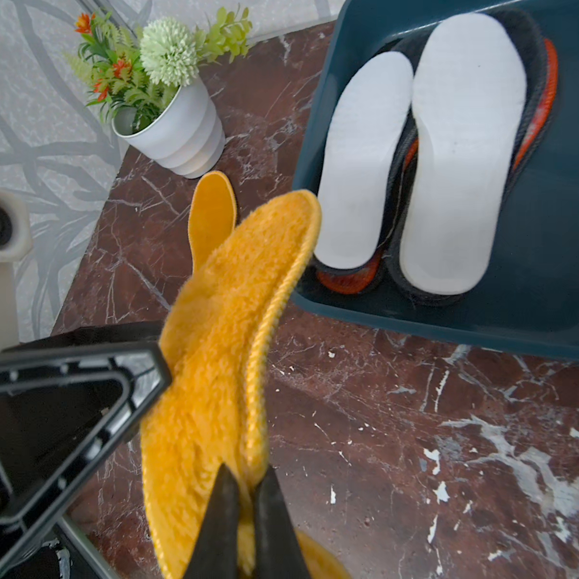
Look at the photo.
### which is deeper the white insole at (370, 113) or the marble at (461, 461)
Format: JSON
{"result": "white insole"}

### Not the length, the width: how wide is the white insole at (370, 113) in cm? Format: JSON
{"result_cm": 6.4}

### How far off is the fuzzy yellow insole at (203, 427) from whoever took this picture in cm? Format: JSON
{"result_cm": 9.5}

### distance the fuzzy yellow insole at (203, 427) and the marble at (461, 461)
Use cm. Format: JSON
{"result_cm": 24.4}

